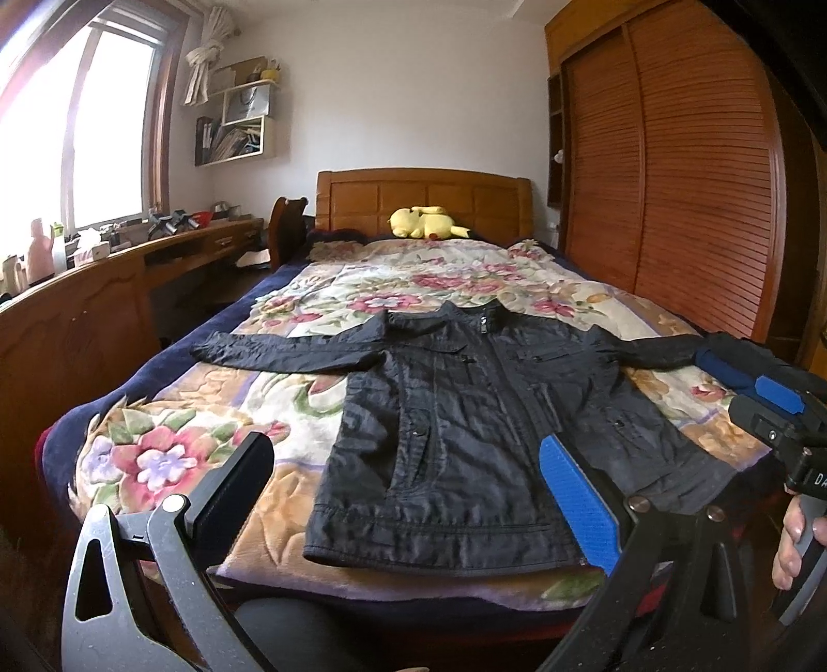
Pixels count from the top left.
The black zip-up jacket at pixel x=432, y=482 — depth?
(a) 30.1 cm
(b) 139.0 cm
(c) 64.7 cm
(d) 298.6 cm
a
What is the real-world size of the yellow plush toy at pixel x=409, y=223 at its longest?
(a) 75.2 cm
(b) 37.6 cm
b
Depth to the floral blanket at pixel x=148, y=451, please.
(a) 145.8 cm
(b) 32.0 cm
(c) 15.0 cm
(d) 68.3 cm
b
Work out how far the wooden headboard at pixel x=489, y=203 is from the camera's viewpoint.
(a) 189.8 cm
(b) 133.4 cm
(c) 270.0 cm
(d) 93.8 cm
a
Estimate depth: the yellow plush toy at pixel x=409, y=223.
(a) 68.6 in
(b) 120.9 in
a
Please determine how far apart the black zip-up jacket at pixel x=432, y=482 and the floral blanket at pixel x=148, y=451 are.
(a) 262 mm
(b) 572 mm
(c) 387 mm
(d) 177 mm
c
